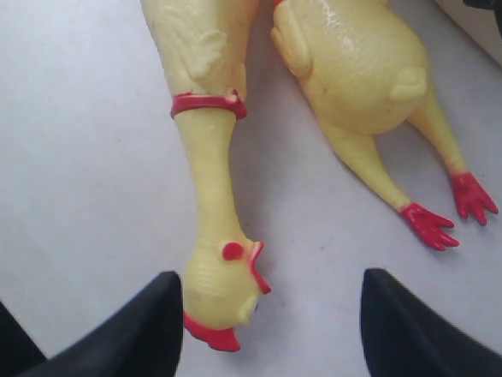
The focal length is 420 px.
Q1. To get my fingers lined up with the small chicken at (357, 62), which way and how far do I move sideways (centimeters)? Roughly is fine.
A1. right by 6

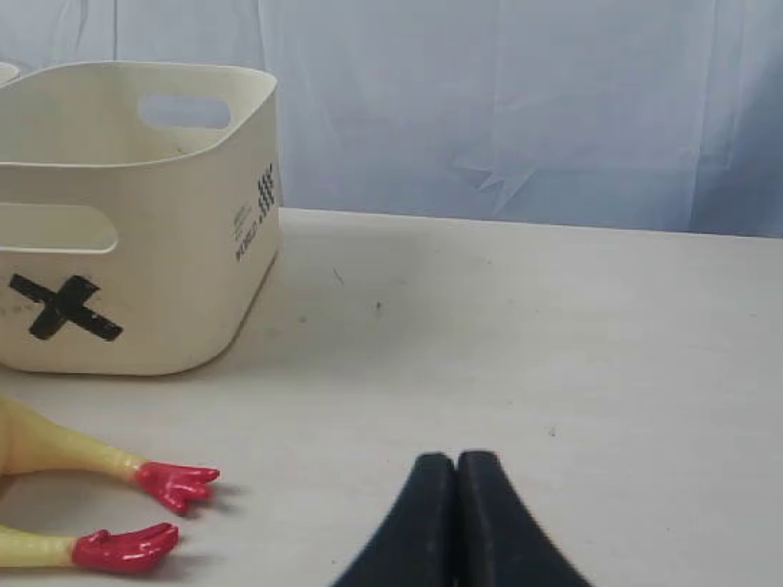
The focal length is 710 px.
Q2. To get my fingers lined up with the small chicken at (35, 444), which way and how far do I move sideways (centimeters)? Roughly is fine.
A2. left by 21

